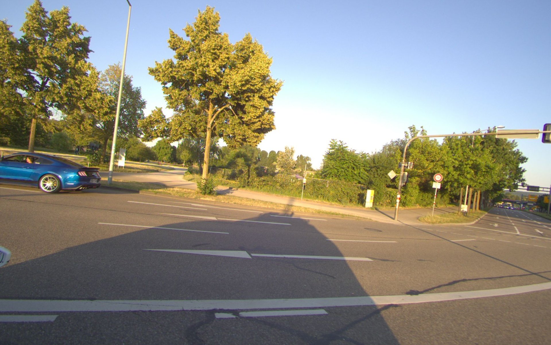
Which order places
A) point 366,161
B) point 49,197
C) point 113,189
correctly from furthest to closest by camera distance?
point 366,161 > point 113,189 > point 49,197

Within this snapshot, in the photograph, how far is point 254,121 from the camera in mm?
14875

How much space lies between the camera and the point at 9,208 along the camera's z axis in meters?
6.88

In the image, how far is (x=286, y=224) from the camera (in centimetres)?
1061

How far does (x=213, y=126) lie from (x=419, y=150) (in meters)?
22.2

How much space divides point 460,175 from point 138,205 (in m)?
30.9

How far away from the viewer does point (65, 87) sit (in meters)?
15.6

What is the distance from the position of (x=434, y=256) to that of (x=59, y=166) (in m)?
13.1

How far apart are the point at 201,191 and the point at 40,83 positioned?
33.3ft

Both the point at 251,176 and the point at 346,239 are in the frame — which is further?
the point at 251,176

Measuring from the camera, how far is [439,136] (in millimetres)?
17246

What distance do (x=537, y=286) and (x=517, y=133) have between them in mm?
12083

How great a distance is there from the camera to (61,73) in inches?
634

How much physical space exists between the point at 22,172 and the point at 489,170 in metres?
33.4

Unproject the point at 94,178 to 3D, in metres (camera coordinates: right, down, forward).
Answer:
(-6.88, -0.08, 10.69)

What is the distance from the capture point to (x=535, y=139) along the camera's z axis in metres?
14.6

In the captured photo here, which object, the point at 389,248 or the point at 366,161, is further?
the point at 366,161

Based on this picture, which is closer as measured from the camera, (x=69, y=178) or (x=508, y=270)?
(x=508, y=270)

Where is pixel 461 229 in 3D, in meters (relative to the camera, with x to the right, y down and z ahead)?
(11.90, 3.06, 18.20)

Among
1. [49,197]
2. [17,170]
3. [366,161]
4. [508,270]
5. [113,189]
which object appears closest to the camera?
[508,270]

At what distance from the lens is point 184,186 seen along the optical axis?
20.3 meters

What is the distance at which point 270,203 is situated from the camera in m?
18.0

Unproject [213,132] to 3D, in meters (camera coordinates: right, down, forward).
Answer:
(-4.30, -3.08, 19.11)
